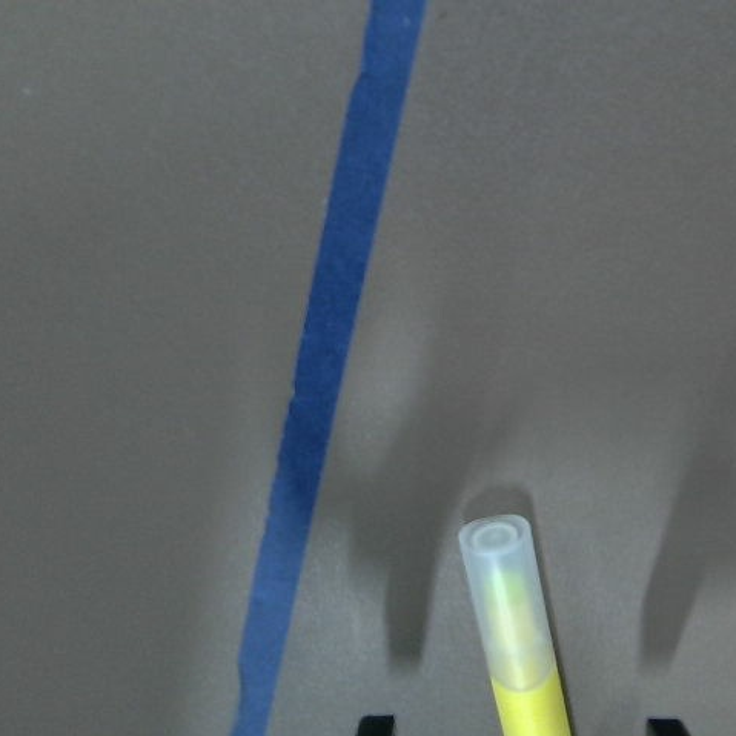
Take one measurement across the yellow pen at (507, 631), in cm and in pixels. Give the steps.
True size: about 1.6 cm
Opposite edges: (480, 637), (549, 623)
Size in the image = sqrt((549 - 480)^2 + (637 - 623)^2) = 70 px
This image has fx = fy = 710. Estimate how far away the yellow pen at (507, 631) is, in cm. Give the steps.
Distance from the camera = focal length * true size / size in the image = 710 * 1.6 / 70 = 16.2 cm
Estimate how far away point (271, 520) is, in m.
0.159
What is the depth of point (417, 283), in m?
0.143
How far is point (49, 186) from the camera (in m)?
0.137
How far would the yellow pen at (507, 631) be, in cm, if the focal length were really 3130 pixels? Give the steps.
Distance from the camera = focal length * true size / size in the image = 3130 * 1.6 / 70 = 71.5 cm
